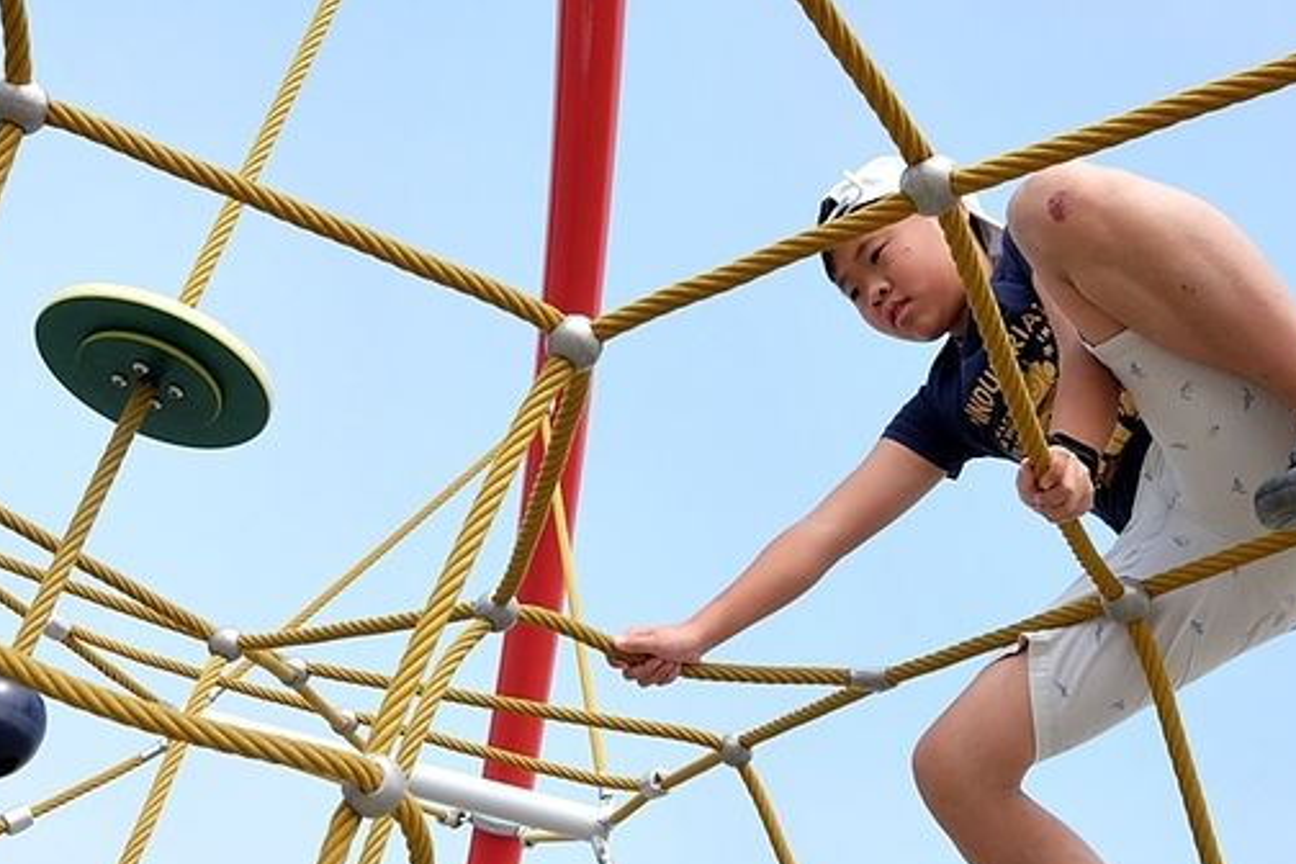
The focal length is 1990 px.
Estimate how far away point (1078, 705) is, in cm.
202.4
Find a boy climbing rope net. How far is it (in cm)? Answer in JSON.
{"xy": [1140, 459], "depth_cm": 211.0}
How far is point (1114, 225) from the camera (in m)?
1.791
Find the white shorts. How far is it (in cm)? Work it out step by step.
Pixel: (1179, 531)
Opposite edges: (1068, 747), (1243, 384)
Span in the image = √((1243 − 1068)² + (747 − 384)²) = 403 px
Actual span ≈ 40.3 cm
Distance = focal length × actual span ÷ span in the image = 1990 × 40.3 ÷ 403 = 199.0 cm
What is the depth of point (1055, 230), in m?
1.830
